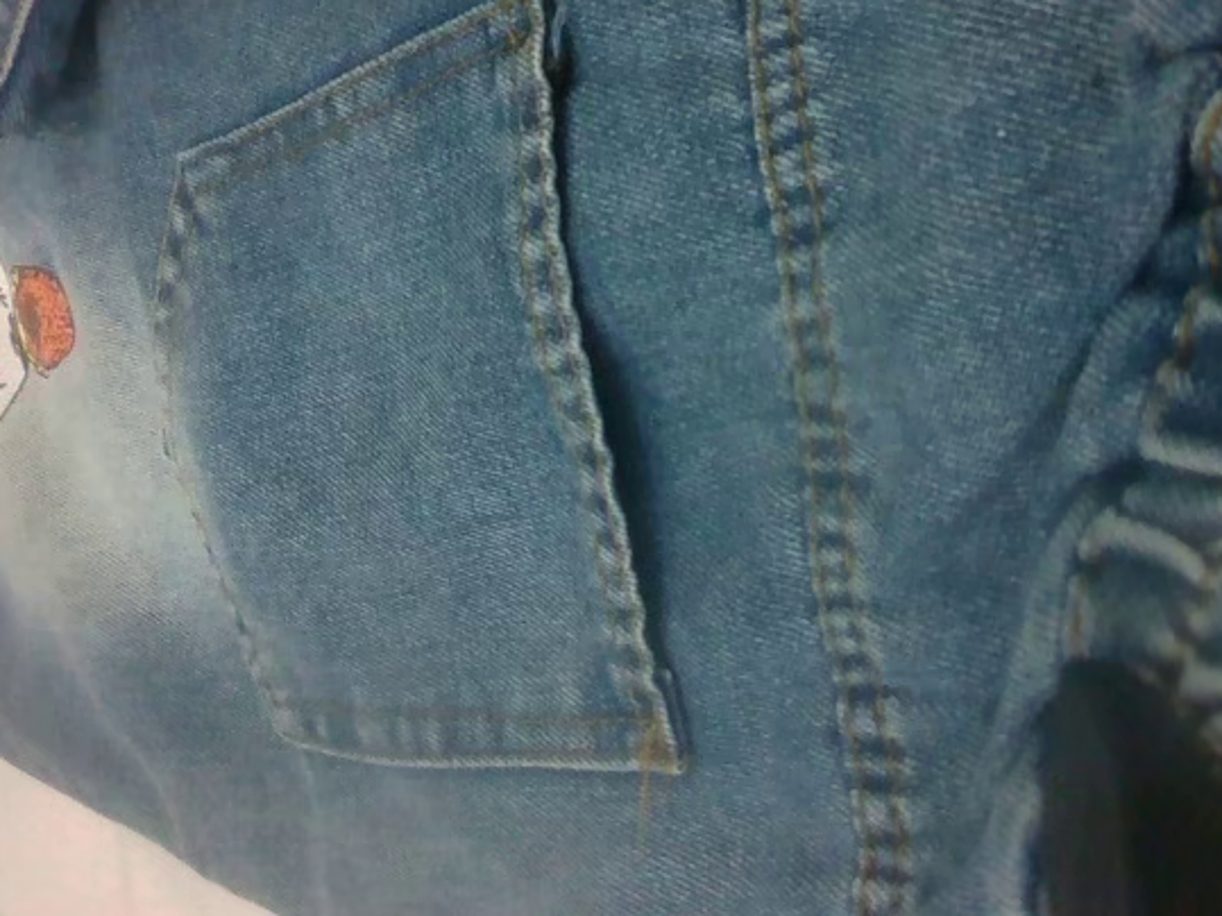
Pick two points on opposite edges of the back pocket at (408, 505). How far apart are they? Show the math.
Actual size ≈ 12.2 cm
Opposite edges: (330, 83), (456, 766)
Size in pixels = sqrt((456 - 330)^2 + (766 - 83)^2) = 695 px
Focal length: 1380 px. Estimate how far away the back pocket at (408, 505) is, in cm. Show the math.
Distance from the camera = focal length * actual size / size in pixels = 1380 * 12.2 / 695 = 24.2 cm
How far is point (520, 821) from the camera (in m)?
0.240
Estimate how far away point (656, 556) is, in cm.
20.8
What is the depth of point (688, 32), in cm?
18.4
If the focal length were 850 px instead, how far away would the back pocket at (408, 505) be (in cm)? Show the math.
Distance from the camera = focal length * actual size / size in pixels = 850 * 12.2 / 695 = 14.9 cm
